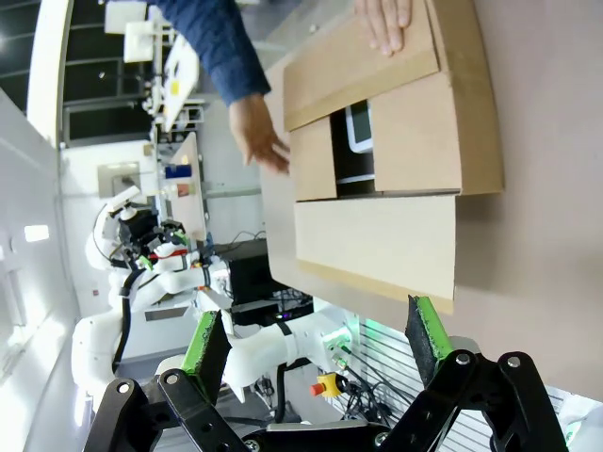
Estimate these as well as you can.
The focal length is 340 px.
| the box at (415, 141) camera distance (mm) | 350 |
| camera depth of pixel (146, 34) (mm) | 3747 |
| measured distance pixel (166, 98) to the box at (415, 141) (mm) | 2547 |
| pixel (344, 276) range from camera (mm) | 505 |
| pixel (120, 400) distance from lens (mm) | 87 |
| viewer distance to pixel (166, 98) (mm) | 2396 |
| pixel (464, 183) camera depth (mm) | 314 |
